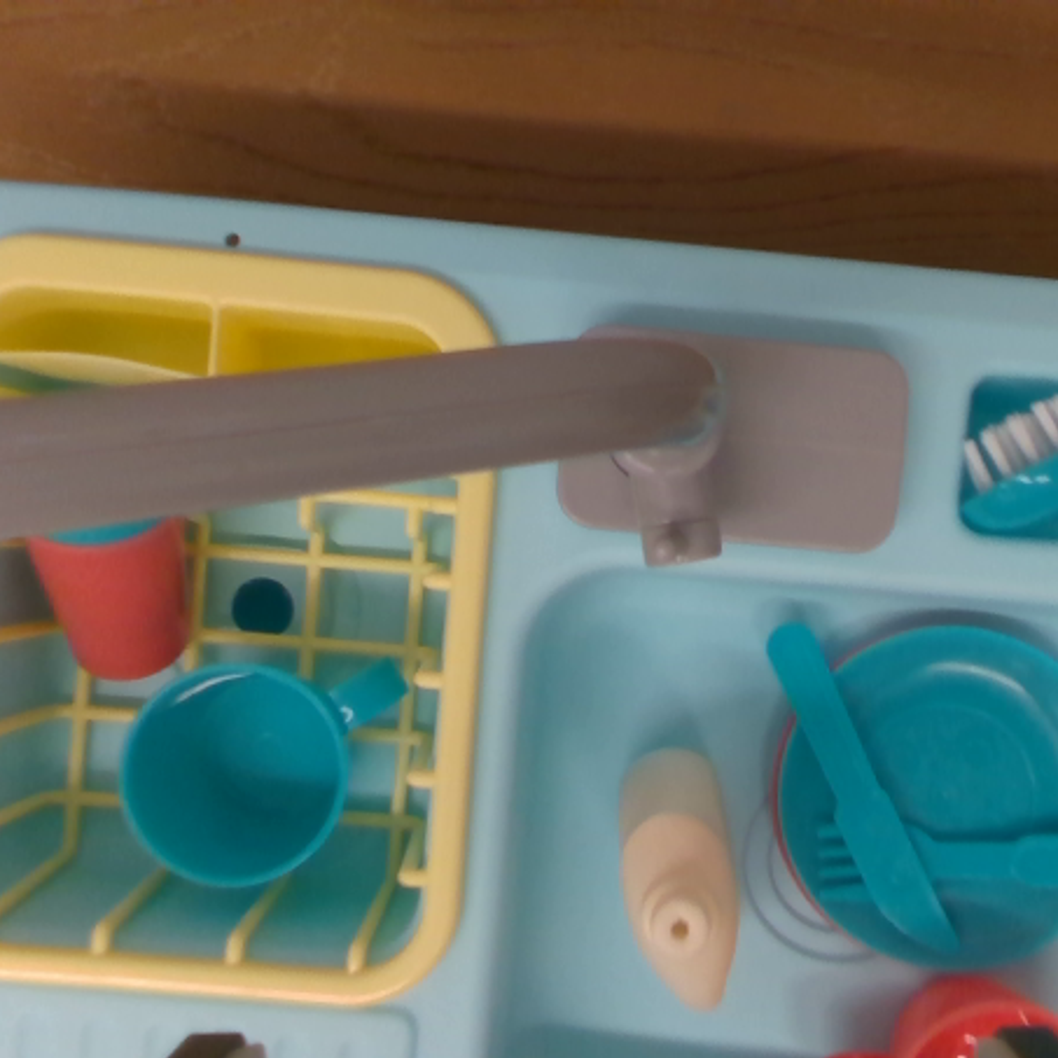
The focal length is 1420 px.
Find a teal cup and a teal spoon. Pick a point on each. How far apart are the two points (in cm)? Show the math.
Teal cup: pixel (237, 753), depth ≈ 42.0 cm
Teal spoon: pixel (876, 839), depth ≈ 41.5 cm
Offset across the image ≈ 18.9 cm
Depth offset = 42.0 − 41.5 = 0.5 cm
Distance = √(offset across the image² + depth offset²) = √(18.9² + 0.5²) = 18.9 cm
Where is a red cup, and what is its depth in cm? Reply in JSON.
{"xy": [117, 594], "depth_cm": 37.7}
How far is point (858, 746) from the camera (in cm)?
41.4
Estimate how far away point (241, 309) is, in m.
0.363
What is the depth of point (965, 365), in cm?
36.2
